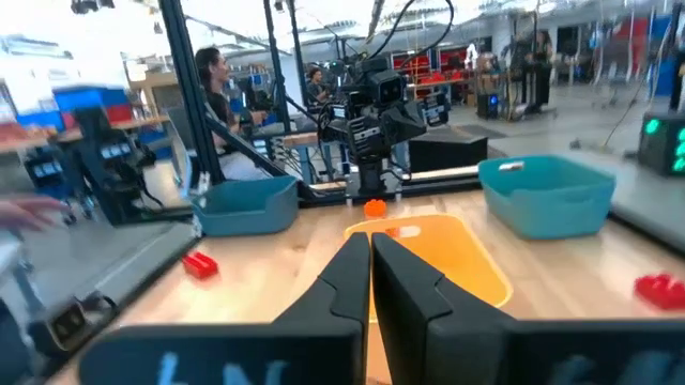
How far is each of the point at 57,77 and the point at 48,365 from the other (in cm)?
407.6

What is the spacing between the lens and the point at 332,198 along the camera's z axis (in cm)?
79.8

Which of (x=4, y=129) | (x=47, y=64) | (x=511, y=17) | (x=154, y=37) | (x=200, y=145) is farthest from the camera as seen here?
(x=511, y=17)

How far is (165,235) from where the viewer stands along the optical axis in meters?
0.729

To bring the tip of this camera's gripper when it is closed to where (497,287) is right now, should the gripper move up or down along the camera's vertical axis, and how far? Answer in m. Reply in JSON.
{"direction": "down", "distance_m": 0.066}

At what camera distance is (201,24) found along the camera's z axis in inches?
139.09

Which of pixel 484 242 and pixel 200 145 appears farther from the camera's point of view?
pixel 200 145

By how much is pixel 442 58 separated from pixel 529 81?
43.87 inches

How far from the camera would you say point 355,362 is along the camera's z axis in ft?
0.118

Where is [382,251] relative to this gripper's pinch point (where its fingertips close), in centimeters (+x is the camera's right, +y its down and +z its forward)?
(-0.1, -0.3, -1.9)

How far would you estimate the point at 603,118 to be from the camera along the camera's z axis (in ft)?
12.373

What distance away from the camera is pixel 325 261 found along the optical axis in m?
0.539

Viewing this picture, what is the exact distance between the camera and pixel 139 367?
35mm

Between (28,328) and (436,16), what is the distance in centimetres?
400.6

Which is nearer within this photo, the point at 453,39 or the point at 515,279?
the point at 515,279

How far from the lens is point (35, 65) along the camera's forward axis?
3200mm

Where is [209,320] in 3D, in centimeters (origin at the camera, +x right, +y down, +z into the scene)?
(-17.1, 16.3, 43.2)

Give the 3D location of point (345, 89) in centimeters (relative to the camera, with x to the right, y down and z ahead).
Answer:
(0.1, -19.7, 67.2)

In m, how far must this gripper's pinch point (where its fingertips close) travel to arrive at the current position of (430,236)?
0.366

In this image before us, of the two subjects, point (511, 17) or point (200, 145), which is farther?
point (511, 17)

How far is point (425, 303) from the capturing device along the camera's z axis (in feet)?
0.215

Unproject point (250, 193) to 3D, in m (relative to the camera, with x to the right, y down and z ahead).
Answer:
(-0.215, 0.005, 0.793)

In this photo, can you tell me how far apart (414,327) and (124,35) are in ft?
14.810

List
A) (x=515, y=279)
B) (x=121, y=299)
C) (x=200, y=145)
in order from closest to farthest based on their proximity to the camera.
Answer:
(x=515, y=279), (x=121, y=299), (x=200, y=145)

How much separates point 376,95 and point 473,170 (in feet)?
1.185

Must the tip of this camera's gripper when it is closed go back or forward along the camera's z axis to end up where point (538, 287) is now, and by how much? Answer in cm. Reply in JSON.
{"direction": "forward", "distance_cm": 29.6}

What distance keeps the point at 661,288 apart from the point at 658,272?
0.232 ft
